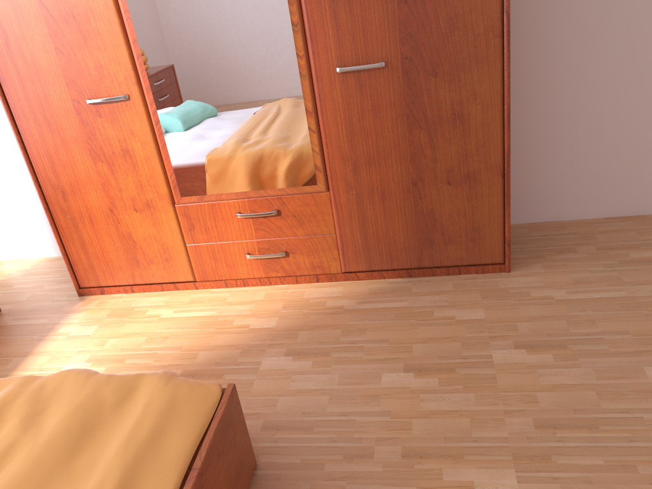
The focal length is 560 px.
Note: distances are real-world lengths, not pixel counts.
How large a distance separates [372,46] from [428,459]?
4.57ft

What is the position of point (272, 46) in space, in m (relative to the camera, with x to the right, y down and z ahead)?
(-0.20, -0.73, 2.07)

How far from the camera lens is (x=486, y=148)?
214cm

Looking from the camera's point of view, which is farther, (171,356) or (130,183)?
(130,183)

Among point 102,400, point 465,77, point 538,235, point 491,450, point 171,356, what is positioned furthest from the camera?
point 538,235

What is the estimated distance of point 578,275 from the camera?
2.27 metres

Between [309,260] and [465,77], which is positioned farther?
[309,260]

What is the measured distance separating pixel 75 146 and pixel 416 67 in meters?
1.44

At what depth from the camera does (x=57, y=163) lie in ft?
7.96

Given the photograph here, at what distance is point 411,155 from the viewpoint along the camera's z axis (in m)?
2.19

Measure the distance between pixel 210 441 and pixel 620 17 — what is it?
223 centimetres

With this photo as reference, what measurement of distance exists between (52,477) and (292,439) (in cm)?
68

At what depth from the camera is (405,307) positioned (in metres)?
2.24

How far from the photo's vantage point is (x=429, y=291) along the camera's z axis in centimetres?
232

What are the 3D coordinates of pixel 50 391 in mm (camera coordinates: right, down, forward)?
(-740, 396, 1518)

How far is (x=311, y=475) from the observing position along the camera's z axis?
61.7 inches

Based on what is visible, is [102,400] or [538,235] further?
[538,235]

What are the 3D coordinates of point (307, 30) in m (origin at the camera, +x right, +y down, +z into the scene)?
(-0.07, -0.77, 2.04)

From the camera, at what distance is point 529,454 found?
1.53 m

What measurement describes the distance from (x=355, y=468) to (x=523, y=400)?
1.81 ft

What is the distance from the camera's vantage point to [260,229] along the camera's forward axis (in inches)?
96.2

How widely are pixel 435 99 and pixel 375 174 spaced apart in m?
0.37

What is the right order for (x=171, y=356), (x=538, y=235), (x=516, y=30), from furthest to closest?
(x=538, y=235) → (x=516, y=30) → (x=171, y=356)
